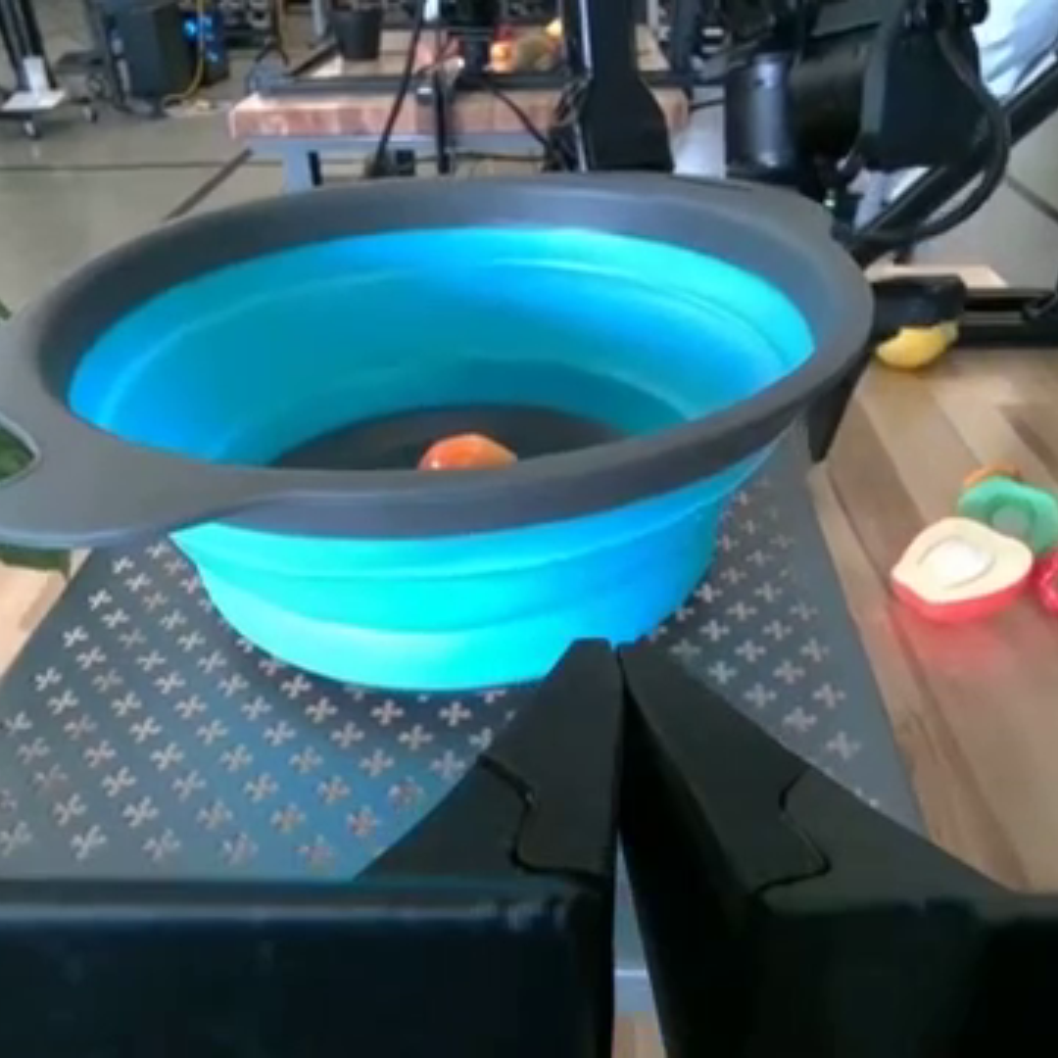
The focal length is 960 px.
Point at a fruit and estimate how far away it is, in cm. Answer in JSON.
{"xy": [959, 577], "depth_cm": 46.8}
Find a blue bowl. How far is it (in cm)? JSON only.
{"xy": [409, 577], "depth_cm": 18.4}
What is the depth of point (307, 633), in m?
0.216
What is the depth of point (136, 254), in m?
0.271
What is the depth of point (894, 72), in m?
0.408
